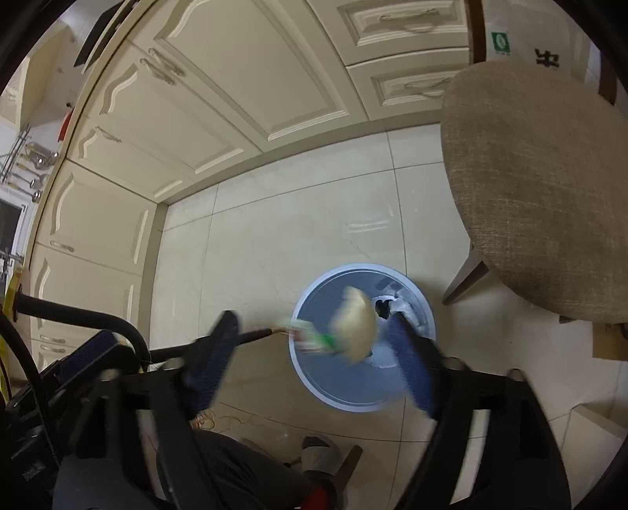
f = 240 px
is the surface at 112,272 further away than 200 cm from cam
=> no
